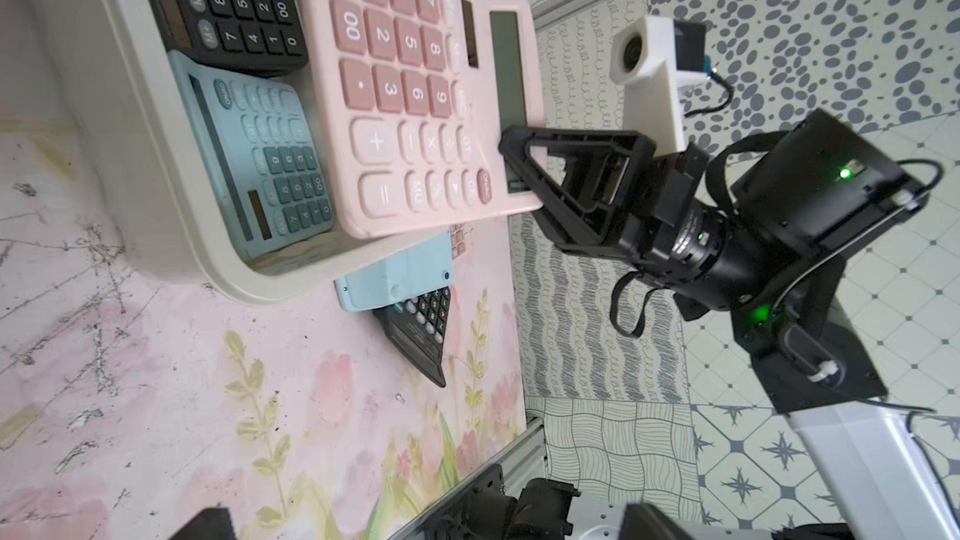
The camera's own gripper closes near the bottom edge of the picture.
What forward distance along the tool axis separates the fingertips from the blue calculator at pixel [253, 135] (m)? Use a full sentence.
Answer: Counting only the direction the gripper points, the blue calculator at pixel [253, 135] is ahead of the jaw tips by 0.254 m.
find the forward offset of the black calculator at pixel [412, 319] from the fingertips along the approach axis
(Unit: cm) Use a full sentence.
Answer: The axial distance from the jaws to the black calculator at pixel [412, 319] is 35.3 cm.
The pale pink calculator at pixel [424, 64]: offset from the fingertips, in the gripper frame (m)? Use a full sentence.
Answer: The hand-frame displacement from the fingertips to the pale pink calculator at pixel [424, 64] is 0.001 m left, 0.092 m up and 0.166 m forward.
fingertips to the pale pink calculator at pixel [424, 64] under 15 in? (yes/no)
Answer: Yes.
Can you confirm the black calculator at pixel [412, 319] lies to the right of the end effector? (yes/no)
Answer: No.
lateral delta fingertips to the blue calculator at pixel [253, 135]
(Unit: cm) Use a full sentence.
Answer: To line the gripper up with the blue calculator at pixel [253, 135], it needs to move 12.6 cm left.
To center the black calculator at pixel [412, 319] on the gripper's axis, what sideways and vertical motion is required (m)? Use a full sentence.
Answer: To center the black calculator at pixel [412, 319] on the tool axis, the gripper moves 0.017 m left and 0.150 m down.
